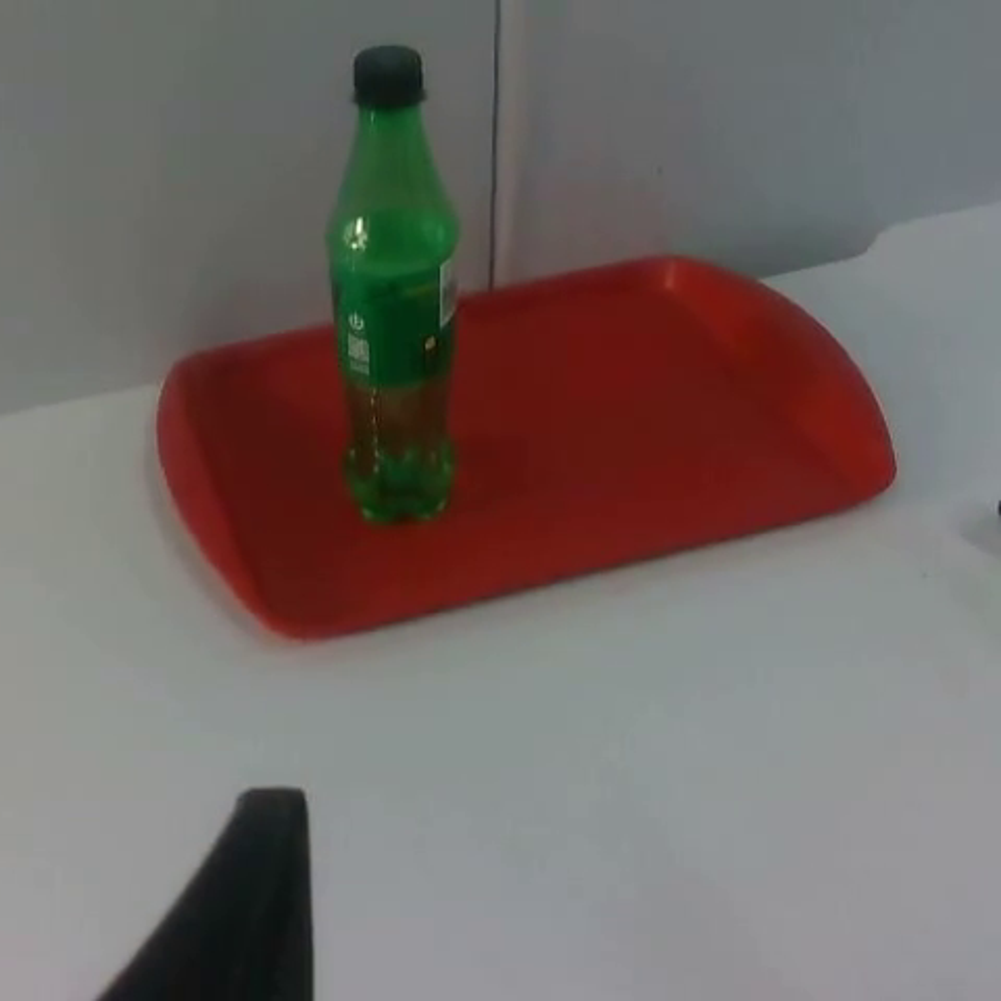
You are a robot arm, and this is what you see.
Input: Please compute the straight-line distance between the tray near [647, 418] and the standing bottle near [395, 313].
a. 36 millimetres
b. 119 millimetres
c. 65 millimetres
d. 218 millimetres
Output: d
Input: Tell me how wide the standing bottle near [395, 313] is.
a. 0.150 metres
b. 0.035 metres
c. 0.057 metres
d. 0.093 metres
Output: c
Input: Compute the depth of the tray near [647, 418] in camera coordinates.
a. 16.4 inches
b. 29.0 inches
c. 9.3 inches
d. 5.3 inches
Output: b
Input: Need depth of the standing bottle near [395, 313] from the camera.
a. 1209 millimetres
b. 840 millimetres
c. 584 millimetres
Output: c
